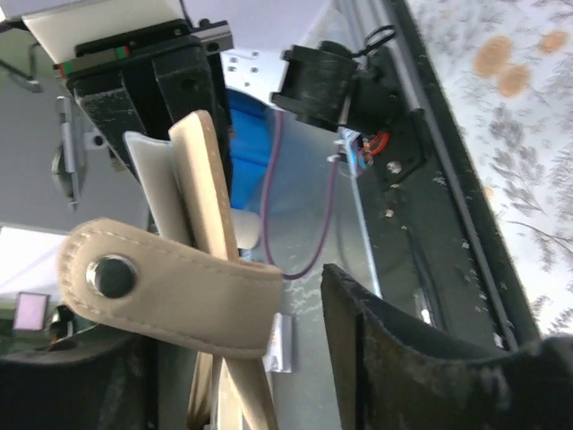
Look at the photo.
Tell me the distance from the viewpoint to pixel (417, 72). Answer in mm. 471
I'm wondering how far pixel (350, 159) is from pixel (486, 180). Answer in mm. 217
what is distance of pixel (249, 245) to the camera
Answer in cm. 78.2
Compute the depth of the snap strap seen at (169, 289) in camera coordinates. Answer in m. 0.079
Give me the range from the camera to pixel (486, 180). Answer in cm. 36.7
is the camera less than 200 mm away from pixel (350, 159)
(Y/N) N
